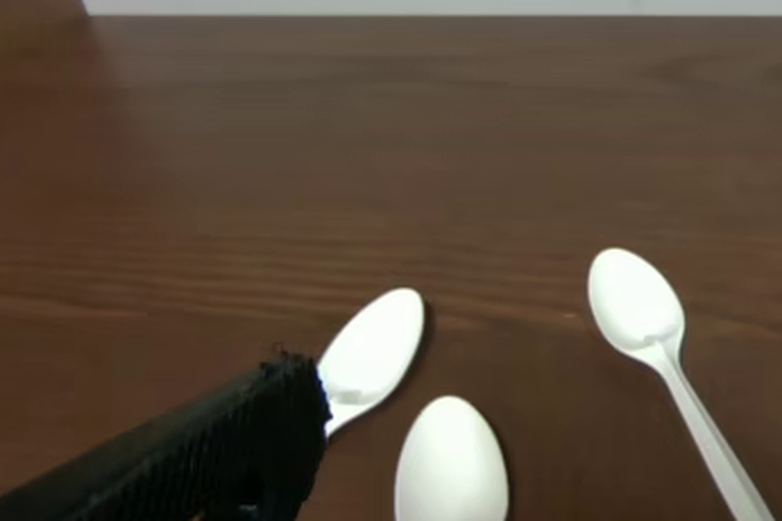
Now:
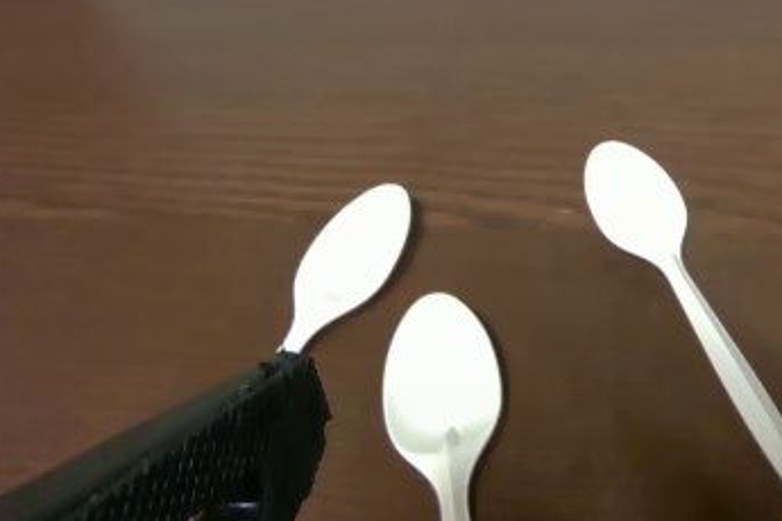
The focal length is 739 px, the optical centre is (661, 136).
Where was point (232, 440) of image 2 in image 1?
on the gripper
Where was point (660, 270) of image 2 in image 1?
[659, 374]
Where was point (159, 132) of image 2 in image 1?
[185, 233]
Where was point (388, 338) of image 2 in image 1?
[401, 440]
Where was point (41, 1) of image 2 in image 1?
[77, 103]
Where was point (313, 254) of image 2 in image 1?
[331, 356]
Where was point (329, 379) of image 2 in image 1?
[342, 481]
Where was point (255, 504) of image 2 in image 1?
on the gripper
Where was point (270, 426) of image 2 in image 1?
on the gripper
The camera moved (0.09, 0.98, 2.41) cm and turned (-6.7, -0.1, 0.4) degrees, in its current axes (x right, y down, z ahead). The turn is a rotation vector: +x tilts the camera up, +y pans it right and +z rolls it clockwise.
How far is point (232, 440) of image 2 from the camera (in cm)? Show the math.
In image 1: it moves with the camera, so can't triangulate
Depth ≈ 7.7 cm
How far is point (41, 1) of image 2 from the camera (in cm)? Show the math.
In image 1: (77, 103)
Lens distortion: too large to triangulate
Depth ≈ 47.5 cm
